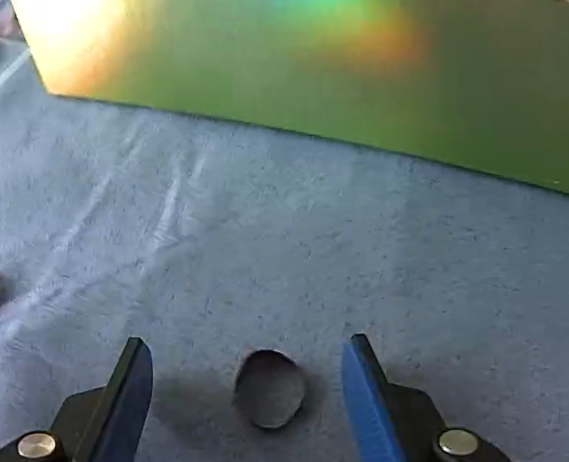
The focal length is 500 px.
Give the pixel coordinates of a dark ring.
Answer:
(271, 399)

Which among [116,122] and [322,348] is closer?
[322,348]

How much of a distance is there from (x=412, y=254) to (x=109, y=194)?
0.349 ft

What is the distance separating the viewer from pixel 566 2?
4.30 inches

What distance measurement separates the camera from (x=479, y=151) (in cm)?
16.2

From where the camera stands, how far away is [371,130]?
6.73 inches

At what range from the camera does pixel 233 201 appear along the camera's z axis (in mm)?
167

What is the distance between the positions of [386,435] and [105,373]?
8.4 cm

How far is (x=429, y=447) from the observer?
7.7cm

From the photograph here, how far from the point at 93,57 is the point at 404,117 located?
0.394ft

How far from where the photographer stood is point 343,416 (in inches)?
4.87

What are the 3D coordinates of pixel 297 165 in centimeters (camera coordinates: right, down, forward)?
(0.5, -2.3, 17.6)

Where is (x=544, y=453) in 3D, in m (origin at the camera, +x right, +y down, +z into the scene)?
(0.072, 0.060, 0.113)

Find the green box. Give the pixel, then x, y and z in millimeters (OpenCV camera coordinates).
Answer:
(379, 78), at (31, -48, 152)

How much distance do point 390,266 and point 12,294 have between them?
0.122 m

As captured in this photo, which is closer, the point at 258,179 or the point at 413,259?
the point at 413,259

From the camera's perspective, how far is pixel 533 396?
123mm

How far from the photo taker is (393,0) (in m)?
0.128

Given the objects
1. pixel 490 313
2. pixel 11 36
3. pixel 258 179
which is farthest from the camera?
pixel 11 36
